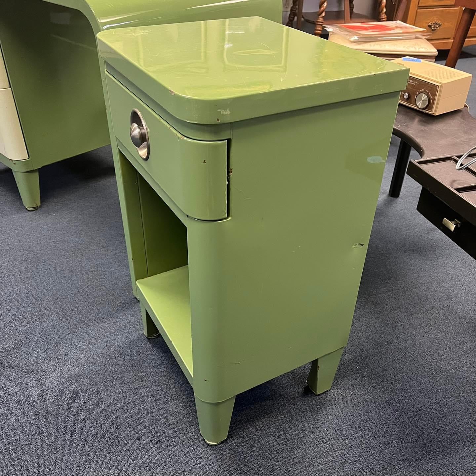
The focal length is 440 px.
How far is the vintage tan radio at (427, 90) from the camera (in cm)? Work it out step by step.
Edge pixels: (392, 62), (470, 83)
Real span ≈ 20.8 cm
Apparent span = √((470 - 392)² + (83 - 62)²) = 81 px
Depth = focal length · real span / apparent span = 440 · 20.8 / 81 = 113.0 cm
